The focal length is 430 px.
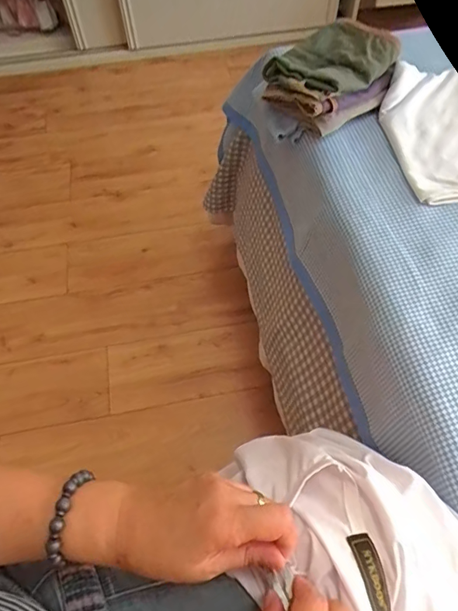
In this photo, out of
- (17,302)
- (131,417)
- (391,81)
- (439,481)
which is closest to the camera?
(439,481)

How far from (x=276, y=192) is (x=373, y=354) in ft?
1.024

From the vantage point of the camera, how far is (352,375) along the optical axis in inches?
20.17

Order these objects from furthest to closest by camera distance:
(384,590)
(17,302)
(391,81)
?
(17,302)
(391,81)
(384,590)

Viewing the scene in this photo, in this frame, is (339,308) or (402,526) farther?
(339,308)

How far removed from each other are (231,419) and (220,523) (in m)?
0.628

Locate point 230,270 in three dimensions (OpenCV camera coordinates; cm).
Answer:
(0.4, -8.7, 105.9)

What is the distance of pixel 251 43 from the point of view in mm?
1267

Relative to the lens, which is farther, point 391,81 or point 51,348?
point 51,348

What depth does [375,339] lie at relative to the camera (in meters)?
0.486

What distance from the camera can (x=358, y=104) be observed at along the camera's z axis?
54.8cm

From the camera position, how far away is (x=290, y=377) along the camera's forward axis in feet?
2.194

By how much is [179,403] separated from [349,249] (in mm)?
551

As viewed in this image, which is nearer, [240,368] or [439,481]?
[439,481]

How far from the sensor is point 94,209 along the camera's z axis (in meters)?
1.171

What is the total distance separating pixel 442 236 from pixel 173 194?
816 mm

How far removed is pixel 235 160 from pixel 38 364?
62.2 centimetres

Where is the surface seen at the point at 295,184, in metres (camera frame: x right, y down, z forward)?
(0.091, -0.167, 0.594)

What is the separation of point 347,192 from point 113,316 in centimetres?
65.7

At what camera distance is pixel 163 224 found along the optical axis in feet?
3.793

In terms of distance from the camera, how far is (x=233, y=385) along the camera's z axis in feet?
3.017

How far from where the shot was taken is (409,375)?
18.94 inches

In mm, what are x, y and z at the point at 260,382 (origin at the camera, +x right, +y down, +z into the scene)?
(67, 164, 918)
